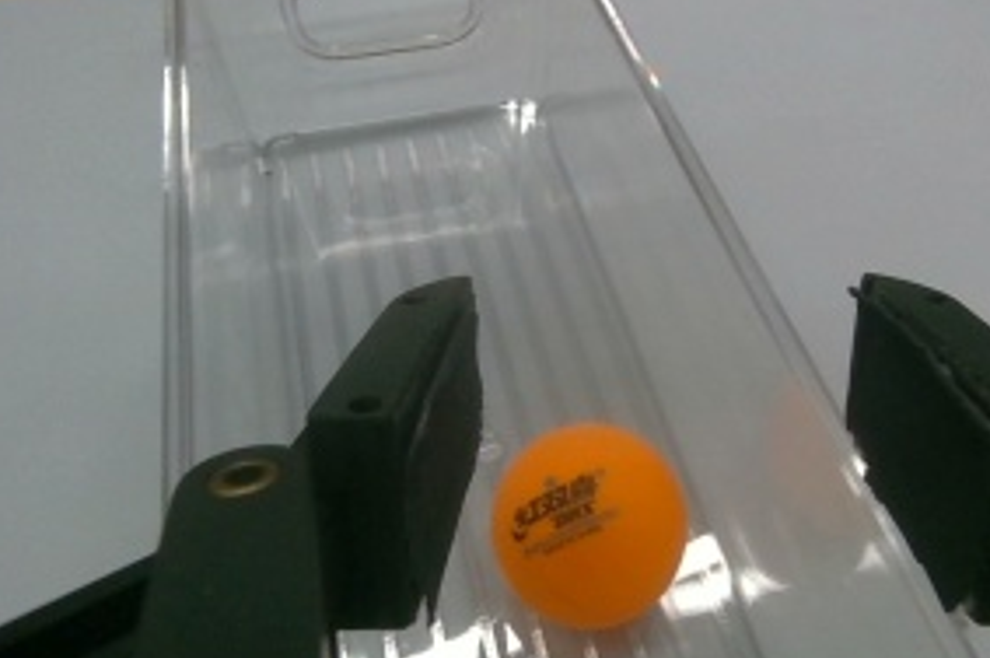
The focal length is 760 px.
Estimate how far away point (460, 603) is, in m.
0.170
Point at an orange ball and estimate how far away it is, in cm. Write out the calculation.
Pixel: (589, 505)
Edges: (521, 594), (659, 456)
Apparent size = sqrt((659 - 521)^2 + (594 - 456)^2) = 195 px
Physical size: about 3.9 cm
Depth = focal length * physical size / apparent size = 760 * 3.9 / 195 = 15.2 cm
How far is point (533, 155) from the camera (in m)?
0.252
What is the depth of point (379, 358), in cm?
8.4
